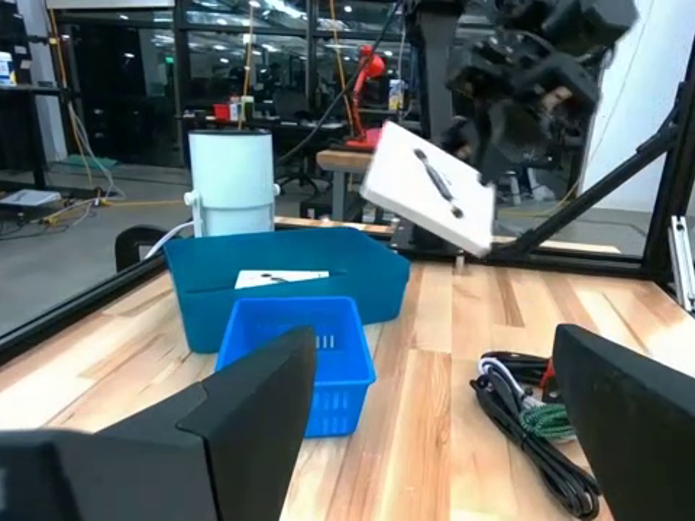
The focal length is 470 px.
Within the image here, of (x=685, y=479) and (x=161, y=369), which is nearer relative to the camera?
(x=685, y=479)

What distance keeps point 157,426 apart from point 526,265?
747 mm

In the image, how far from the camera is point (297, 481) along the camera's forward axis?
1.047 ft

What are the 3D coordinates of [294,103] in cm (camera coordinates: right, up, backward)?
(-44.0, 134.3, -408.9)

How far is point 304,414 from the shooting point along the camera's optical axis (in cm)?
9.9

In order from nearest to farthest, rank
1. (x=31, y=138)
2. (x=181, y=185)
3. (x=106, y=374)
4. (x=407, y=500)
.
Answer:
(x=407, y=500), (x=106, y=374), (x=31, y=138), (x=181, y=185)

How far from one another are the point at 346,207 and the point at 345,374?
6.067 feet

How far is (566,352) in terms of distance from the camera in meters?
0.095

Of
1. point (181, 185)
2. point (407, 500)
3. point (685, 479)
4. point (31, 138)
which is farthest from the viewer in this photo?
point (181, 185)

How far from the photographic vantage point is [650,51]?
3.372 m

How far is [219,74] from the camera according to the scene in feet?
14.411

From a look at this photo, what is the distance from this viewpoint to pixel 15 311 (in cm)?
242.8

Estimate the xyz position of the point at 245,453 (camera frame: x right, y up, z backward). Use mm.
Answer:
(-15, -29, -71)

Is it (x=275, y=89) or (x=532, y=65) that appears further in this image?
(x=275, y=89)

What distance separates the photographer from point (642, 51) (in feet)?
11.106

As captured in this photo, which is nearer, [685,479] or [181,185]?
[685,479]

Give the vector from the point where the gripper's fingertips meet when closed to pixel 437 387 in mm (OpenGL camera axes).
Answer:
(62, -97, -318)

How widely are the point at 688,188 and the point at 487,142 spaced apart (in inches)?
16.16

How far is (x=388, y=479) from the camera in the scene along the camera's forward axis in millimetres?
319

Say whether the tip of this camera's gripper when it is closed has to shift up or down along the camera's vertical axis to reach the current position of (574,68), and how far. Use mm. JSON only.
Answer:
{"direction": "up", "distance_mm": 184}

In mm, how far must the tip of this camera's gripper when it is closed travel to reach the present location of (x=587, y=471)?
294

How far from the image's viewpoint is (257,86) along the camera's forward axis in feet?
14.272

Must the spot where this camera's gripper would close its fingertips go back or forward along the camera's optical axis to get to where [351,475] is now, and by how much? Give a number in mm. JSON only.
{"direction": "forward", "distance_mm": 216}

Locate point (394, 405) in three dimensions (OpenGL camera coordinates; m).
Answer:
(0.041, -0.125, -0.399)

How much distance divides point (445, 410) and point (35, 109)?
179.34 inches

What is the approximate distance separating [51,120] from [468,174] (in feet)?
17.696

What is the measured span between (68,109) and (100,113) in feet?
0.892
